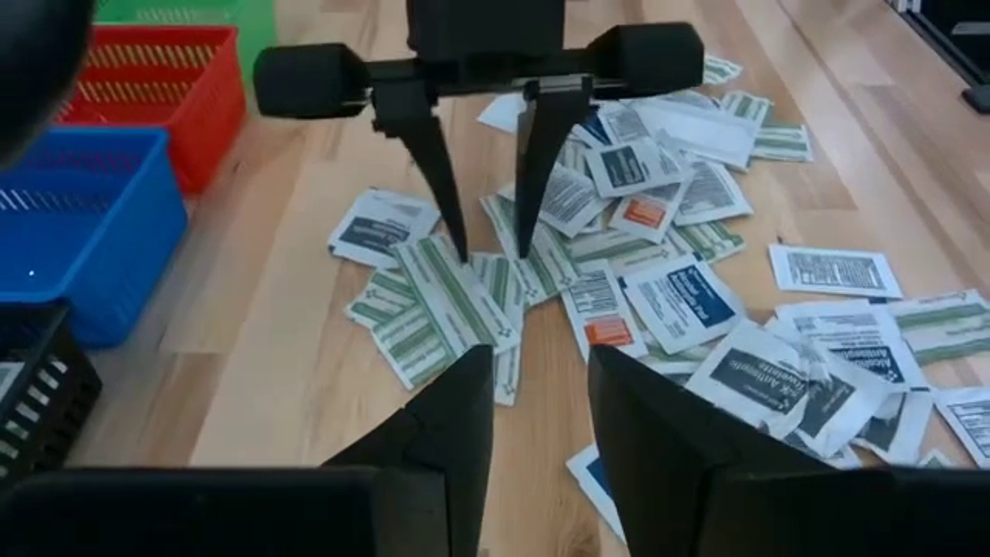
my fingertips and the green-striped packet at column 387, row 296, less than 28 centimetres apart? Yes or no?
yes

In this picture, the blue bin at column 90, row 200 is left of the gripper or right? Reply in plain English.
I'm going with left.

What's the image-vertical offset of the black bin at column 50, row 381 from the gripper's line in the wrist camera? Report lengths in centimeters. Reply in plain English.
Should be 5.0 centimetres down.

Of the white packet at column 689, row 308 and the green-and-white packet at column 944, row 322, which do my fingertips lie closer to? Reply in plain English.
Go with the white packet.

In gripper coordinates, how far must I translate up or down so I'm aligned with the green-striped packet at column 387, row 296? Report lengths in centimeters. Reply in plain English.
For the arm to point straight at the green-striped packet at column 387, row 296, its up/down shift in the gripper's frame is 4.2 centimetres down.

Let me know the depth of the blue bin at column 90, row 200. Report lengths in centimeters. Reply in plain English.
Maybe 29.6 centimetres.

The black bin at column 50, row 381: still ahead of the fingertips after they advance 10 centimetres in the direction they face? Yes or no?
no

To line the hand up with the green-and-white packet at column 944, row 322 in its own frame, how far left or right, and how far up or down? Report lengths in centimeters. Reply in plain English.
It's 21.7 centimetres right and 5.0 centimetres down in the gripper's frame.

